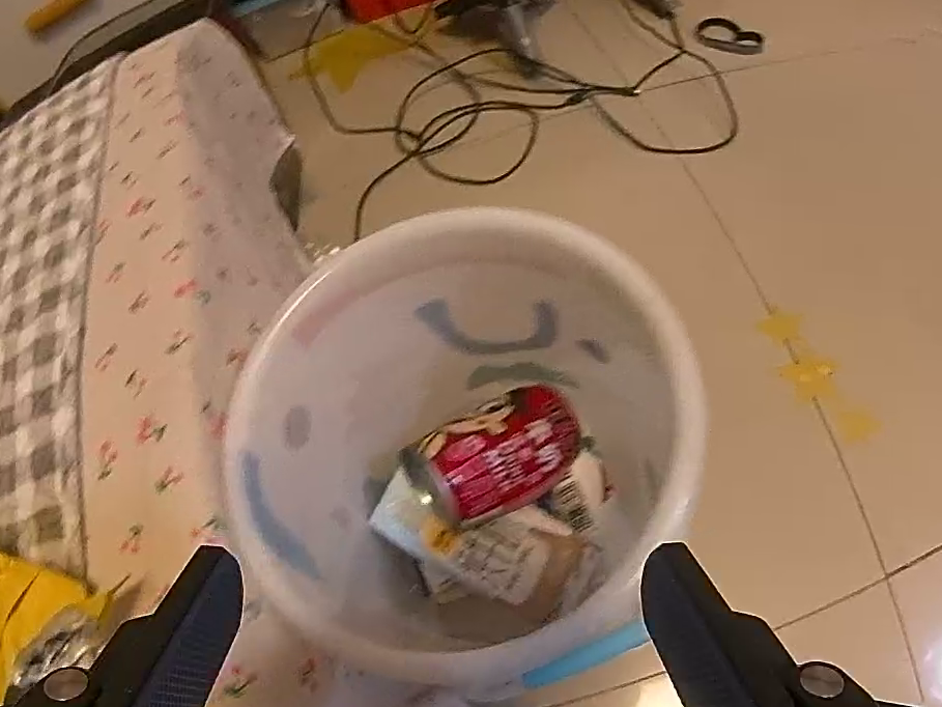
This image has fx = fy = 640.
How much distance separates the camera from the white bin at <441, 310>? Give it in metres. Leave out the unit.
0.316
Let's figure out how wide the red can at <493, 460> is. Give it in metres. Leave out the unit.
0.052
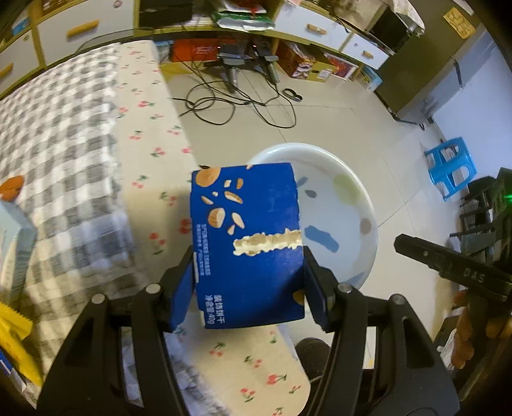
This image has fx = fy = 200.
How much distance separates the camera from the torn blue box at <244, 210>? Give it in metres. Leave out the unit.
0.101
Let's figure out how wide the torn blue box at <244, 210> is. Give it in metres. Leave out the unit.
0.056
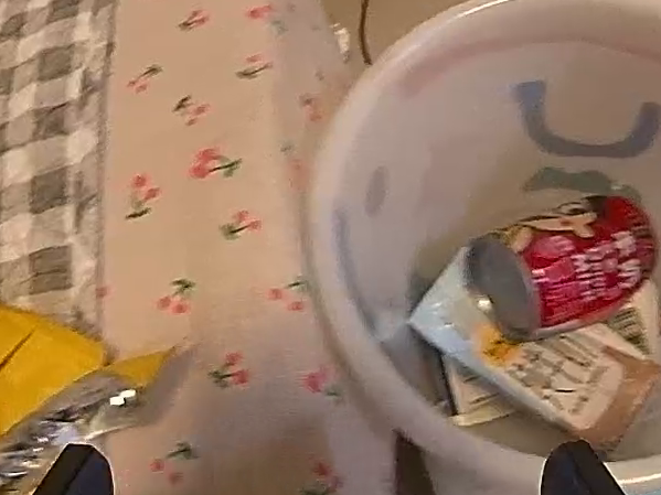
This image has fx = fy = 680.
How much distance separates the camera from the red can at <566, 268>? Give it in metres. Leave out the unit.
0.272
